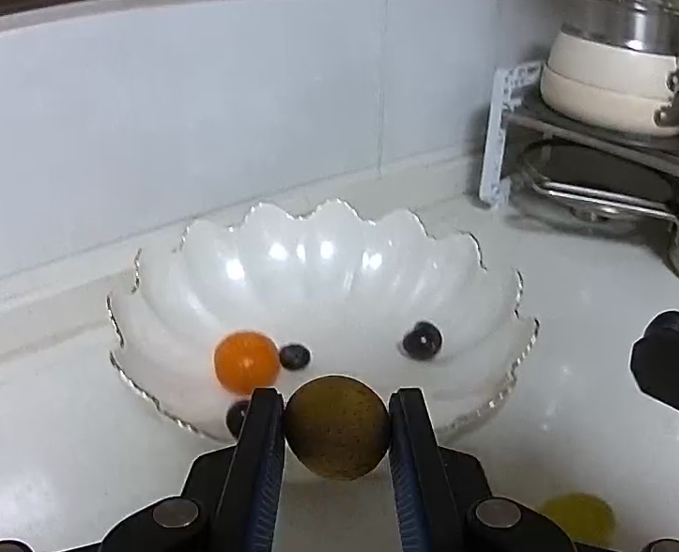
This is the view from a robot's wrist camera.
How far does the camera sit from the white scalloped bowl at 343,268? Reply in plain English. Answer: Estimated at 490 mm.
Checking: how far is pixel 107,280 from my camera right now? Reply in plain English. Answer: Around 450 mm.
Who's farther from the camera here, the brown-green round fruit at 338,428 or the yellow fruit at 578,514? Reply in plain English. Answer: I think the yellow fruit.
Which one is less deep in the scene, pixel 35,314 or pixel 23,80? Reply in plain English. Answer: Pixel 23,80, it seems.
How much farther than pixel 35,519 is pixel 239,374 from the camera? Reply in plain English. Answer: About 80 mm further away.
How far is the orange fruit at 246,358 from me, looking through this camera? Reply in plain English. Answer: That's 372 mm.
